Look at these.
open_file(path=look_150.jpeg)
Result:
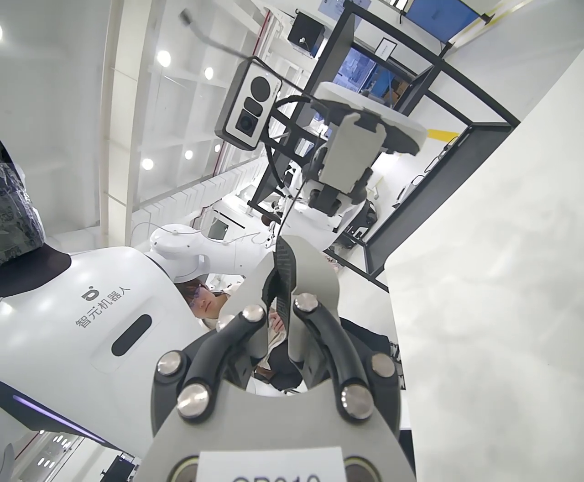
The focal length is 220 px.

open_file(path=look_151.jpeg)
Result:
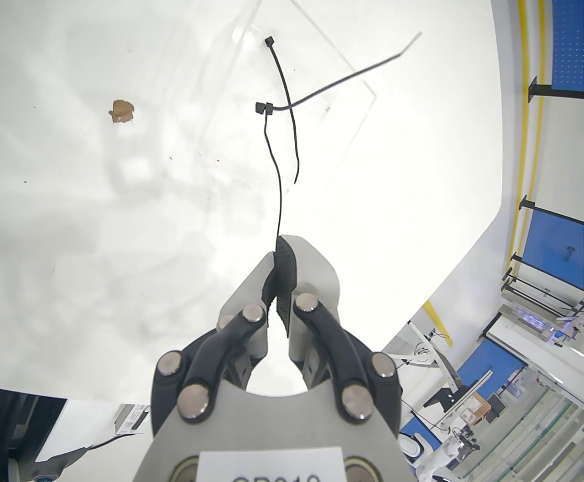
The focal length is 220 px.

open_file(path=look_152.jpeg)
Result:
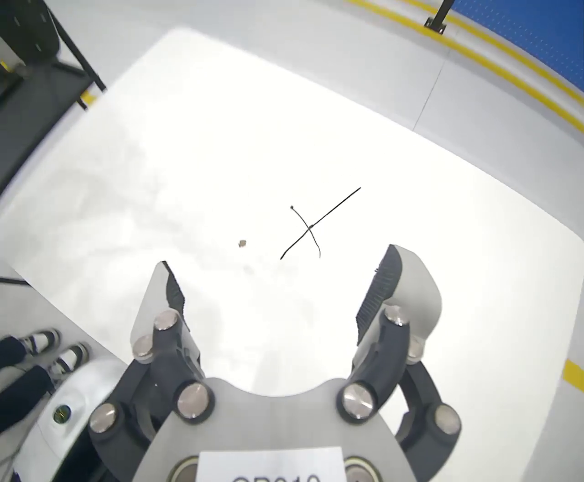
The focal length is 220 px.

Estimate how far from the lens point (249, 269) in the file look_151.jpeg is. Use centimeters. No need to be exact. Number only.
23
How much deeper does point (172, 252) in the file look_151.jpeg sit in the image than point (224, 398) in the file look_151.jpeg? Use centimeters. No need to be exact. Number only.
12
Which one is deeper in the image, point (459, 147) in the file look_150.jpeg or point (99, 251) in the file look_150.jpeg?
point (459, 147) in the file look_150.jpeg
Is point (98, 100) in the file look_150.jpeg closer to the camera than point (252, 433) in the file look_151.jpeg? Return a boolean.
false
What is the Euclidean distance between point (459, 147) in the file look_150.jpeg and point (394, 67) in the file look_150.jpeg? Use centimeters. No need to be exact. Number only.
38
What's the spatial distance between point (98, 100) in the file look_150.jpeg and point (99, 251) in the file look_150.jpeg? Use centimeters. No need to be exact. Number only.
337
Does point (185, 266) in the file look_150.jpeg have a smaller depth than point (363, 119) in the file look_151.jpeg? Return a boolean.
false
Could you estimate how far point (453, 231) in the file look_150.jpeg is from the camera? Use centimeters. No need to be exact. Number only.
40
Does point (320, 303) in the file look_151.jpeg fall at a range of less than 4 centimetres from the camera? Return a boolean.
false
